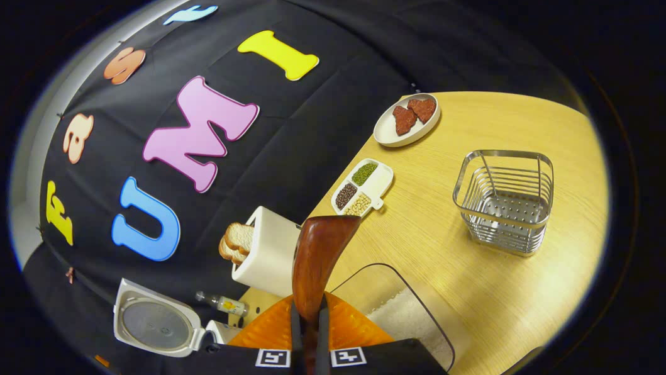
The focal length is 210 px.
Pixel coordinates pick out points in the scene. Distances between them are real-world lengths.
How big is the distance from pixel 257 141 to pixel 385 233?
503 millimetres

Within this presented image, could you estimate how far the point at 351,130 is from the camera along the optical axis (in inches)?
28.32

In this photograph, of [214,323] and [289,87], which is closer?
[214,323]

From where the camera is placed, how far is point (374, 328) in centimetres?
8.1

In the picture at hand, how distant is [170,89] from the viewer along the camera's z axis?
442 mm

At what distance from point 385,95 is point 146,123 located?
3.001 feet

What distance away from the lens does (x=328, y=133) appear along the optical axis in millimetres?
689

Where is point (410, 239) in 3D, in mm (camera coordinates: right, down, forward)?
(124, 89, 292)

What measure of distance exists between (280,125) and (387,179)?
16.29 inches

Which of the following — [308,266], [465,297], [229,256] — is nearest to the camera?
[308,266]

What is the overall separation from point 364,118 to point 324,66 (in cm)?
27.5

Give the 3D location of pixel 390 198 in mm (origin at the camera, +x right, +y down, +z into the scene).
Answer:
(114, 23, 384)

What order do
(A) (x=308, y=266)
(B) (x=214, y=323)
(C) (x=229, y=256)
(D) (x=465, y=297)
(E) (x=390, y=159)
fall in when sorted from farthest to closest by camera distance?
(E) (x=390, y=159) > (C) (x=229, y=256) > (B) (x=214, y=323) > (D) (x=465, y=297) > (A) (x=308, y=266)

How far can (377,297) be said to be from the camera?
26.0cm

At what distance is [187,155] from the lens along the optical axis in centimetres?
52.6

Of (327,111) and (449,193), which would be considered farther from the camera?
(327,111)

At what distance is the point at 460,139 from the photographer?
31.3 centimetres

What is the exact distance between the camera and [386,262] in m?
0.30

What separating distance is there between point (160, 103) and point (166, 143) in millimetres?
179

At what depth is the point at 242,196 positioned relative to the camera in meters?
0.62

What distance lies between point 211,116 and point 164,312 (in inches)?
25.98

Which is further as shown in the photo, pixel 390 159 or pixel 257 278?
pixel 390 159

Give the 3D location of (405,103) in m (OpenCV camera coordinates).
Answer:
(0.205, -0.265, 0.490)
